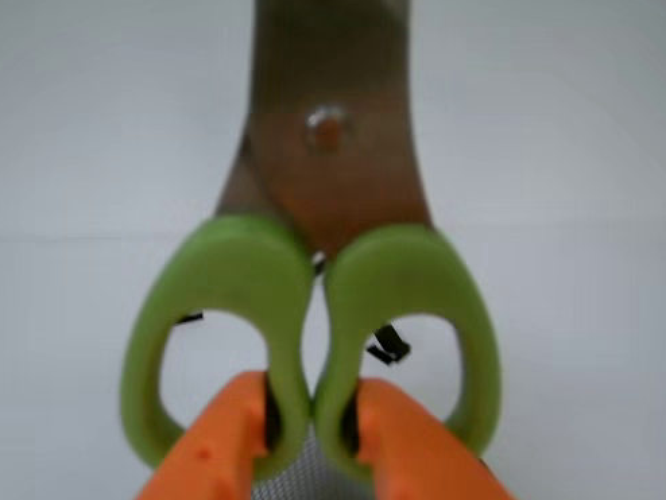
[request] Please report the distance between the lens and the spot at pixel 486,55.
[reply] 38.5 centimetres, roughly.
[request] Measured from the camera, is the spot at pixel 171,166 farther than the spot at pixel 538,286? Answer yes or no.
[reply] yes
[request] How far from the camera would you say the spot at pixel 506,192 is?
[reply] Approximately 42.7 centimetres.
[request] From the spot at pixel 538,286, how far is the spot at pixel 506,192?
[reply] The distance is about 10.5 centimetres.
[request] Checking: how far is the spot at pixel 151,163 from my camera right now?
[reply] Depth: 41.9 centimetres.
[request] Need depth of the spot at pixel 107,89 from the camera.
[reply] I'd estimate 39.4 centimetres.
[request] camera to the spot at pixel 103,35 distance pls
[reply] Depth: 37.7 centimetres.
